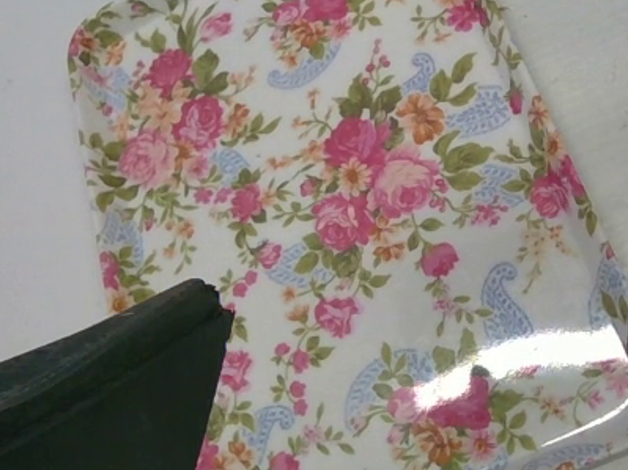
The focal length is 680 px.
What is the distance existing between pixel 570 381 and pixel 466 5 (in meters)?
0.174

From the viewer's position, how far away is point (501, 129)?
28.2cm

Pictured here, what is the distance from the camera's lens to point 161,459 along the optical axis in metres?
0.125

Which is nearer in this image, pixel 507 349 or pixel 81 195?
pixel 507 349

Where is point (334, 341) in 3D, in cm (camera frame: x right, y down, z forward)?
(1.0, 4.5, 29.1)

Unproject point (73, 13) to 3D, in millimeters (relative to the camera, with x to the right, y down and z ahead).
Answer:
(-136, -128, 420)

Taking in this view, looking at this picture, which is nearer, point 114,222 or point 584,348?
point 584,348

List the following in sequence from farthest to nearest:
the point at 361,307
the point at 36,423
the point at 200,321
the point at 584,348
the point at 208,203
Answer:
1. the point at 208,203
2. the point at 361,307
3. the point at 584,348
4. the point at 200,321
5. the point at 36,423

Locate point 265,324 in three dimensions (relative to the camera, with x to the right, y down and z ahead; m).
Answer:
(-0.020, 0.039, 0.308)

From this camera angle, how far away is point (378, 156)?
30.5 cm

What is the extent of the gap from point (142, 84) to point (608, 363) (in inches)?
10.78

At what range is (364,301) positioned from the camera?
0.290 m

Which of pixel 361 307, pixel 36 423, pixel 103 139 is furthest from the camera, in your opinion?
pixel 103 139

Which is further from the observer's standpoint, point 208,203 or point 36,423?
point 208,203

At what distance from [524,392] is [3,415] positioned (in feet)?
0.674

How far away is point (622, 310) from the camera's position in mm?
234

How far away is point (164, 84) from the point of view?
0.373 m

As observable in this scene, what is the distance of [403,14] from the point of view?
31.9 centimetres

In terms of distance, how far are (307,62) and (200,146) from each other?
0.068 m

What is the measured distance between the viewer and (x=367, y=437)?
0.901 ft

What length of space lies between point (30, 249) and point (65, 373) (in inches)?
12.12

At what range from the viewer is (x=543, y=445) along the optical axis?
9.57 inches

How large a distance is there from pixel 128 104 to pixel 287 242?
130mm
